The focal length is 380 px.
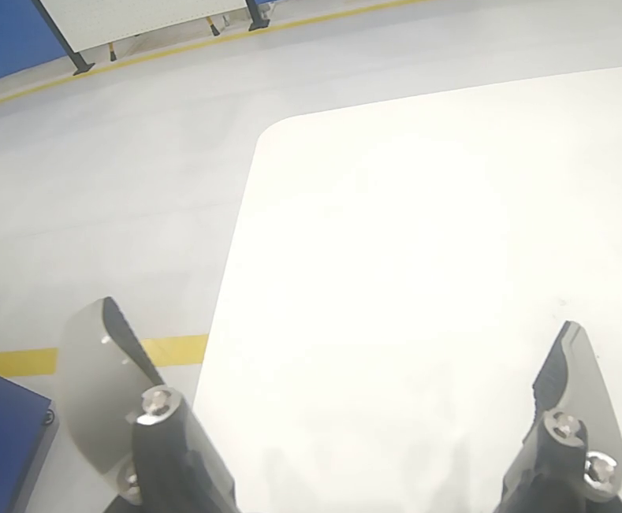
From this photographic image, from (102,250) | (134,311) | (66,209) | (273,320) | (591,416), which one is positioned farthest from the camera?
(66,209)

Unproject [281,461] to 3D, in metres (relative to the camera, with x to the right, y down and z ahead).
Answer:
(-0.023, 0.145, 0.256)

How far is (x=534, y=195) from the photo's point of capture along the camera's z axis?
35.6cm

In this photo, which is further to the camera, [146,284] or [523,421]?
[146,284]

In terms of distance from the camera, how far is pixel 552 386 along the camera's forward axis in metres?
0.086

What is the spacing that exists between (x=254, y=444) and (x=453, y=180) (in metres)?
0.322

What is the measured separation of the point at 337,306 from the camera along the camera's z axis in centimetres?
33.2

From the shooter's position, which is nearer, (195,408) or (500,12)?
(195,408)

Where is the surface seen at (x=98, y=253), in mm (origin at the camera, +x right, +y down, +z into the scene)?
(-929, -9, 1794)

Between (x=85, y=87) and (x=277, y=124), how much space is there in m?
3.380

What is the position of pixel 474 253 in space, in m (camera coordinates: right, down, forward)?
(0.148, -0.004, 0.329)

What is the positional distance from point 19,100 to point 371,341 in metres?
4.297

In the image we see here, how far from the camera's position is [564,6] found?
2122mm

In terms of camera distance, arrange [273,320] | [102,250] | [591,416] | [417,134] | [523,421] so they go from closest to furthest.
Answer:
[591,416] → [523,421] → [273,320] → [417,134] → [102,250]

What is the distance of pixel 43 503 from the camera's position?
1055mm

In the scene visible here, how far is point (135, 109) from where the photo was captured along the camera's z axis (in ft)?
8.867

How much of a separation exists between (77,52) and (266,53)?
1909mm

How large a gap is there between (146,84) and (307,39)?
1.181m

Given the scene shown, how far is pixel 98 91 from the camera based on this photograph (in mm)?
3112

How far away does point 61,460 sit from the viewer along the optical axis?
1.142m

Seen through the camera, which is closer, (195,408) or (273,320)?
(195,408)

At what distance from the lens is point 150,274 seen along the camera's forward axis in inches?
63.17

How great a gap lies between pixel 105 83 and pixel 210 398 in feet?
11.568
